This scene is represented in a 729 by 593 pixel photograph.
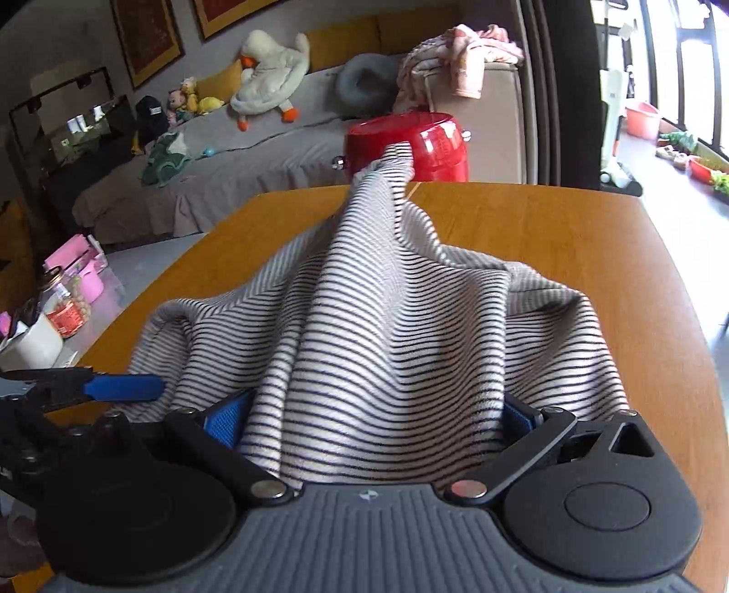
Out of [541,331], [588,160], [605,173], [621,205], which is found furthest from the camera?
[605,173]

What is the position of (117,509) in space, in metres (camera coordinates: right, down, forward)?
(-0.047, 0.037, 0.042)

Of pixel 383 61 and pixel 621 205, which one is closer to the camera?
pixel 621 205

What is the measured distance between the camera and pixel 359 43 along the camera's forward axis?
127.2 cm

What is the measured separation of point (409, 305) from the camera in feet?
0.537

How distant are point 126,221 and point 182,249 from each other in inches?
49.78

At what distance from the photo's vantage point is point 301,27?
1.311 m

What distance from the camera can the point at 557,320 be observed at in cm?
15.2

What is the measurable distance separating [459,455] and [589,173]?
150.7 centimetres

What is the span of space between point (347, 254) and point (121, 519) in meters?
0.136

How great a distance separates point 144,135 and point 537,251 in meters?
2.728

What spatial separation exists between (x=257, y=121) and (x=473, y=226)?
1.714 meters

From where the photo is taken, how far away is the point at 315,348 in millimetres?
130

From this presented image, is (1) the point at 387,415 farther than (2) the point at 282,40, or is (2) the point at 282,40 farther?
(2) the point at 282,40

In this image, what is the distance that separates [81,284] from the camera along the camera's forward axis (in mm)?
637

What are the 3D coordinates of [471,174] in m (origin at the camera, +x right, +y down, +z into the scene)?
(0.277, -0.361, 0.832)

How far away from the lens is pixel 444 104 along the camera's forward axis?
744 mm

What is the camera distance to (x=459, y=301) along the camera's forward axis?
0.518ft

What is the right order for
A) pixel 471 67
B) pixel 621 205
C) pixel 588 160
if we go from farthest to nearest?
pixel 588 160 > pixel 471 67 > pixel 621 205

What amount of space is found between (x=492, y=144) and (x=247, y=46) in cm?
160.8

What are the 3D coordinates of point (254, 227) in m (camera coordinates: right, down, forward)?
(-0.144, -0.104, 0.405)

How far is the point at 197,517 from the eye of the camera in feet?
0.150

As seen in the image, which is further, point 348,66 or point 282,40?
point 282,40
